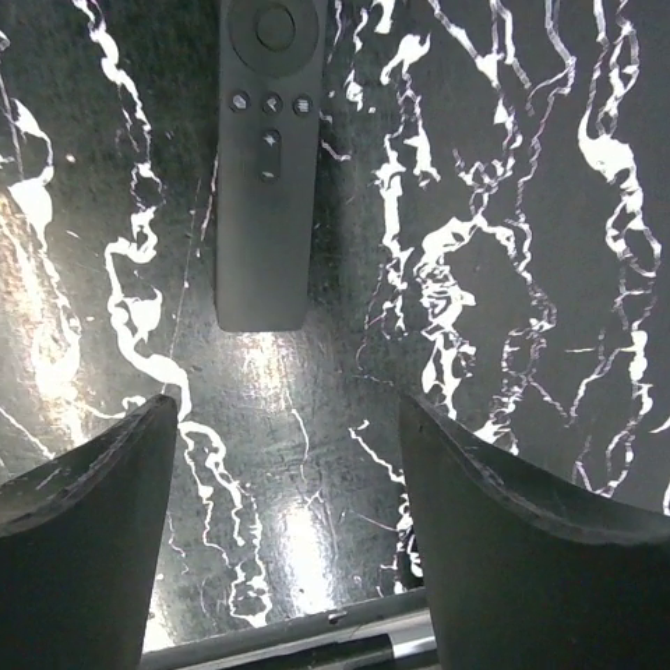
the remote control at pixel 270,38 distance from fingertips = 5.7 inches.
